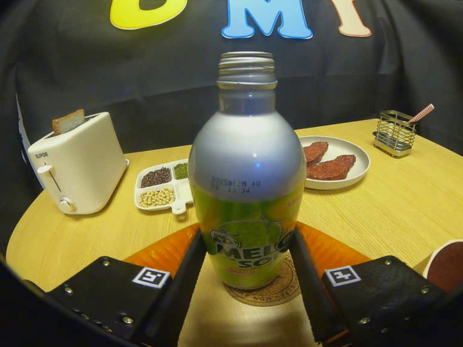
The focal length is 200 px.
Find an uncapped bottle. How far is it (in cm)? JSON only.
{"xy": [247, 175], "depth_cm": 8.2}
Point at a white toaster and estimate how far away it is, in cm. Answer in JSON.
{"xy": [80, 167], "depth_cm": 21.5}
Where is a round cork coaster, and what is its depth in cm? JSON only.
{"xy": [279, 291], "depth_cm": 14.8}
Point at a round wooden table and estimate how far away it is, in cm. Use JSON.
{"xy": [413, 205], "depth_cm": 23.0}
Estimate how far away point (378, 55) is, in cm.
66.5
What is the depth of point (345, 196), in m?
0.282
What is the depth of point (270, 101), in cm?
9.2
